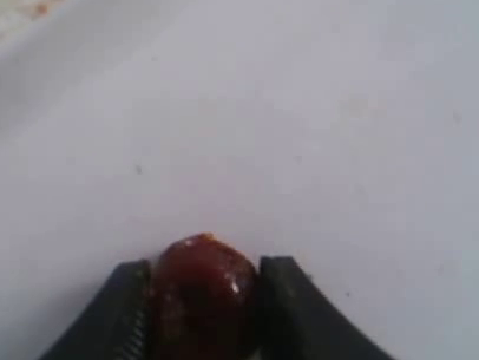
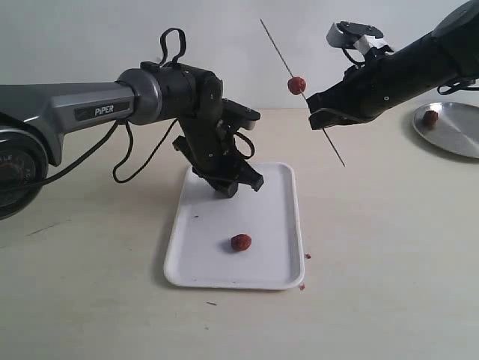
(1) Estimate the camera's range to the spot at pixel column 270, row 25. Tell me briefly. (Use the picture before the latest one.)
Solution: 0.122 m from the camera.
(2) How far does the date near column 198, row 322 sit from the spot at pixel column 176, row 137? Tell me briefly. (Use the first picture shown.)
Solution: Close to 0.038 m.
